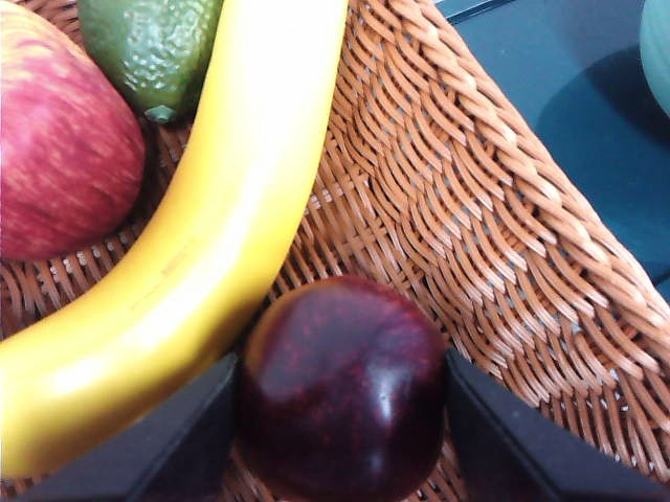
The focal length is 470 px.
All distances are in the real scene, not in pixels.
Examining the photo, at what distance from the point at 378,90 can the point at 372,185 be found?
3.7cm

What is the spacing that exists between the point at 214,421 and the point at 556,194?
10.2cm

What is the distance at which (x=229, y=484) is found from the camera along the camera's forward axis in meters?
0.15

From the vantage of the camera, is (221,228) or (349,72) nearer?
(221,228)

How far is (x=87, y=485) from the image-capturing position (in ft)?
0.23

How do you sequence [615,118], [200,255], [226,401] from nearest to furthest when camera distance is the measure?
1. [226,401]
2. [200,255]
3. [615,118]

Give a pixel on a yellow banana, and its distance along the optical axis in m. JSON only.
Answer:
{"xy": [210, 231], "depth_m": 0.129}

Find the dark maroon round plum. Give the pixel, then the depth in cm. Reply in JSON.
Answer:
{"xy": [340, 392], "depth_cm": 9.8}

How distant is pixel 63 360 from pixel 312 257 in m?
0.09

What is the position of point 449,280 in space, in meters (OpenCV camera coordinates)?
(0.037, 0.010, 0.167)

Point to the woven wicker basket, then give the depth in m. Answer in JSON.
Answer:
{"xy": [503, 241], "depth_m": 0.143}

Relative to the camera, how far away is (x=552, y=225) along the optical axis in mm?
128

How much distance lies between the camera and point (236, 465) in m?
0.16

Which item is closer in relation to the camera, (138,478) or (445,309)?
(138,478)

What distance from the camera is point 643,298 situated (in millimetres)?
118

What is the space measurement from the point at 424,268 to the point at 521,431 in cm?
9.6

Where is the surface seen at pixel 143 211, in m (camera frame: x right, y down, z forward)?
(-0.076, -0.015, 0.181)

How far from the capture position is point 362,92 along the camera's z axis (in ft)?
0.58

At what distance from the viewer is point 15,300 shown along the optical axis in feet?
0.56

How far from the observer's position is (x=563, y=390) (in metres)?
0.14
